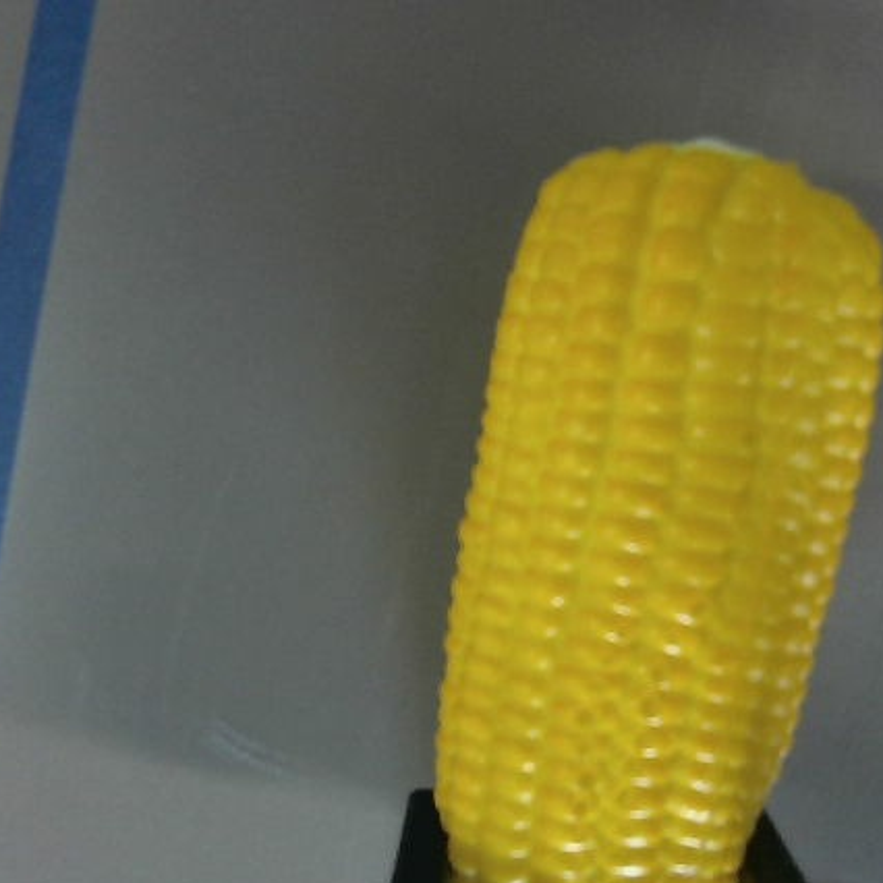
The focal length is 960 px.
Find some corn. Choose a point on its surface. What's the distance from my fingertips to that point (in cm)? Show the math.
Where the fingertips would meet: at (577, 845), depth ≈ 16.0 cm
Corn: at (685, 374), depth ≈ 12.0 cm
Forward = object depth - fingertip depth = 12.0 - 16.0 = -4.0 cm
Right of the fingertips ≈ 1.1 cm
Down from the fingertips ≈ -7.4 cm
Distance = √(forward² + right² + down²) = √((-4.0)² + 1.1² + (-7.4)²) = 8.5 cm
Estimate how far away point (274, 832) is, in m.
0.17
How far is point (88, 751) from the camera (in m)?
0.17
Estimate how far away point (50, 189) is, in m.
0.16
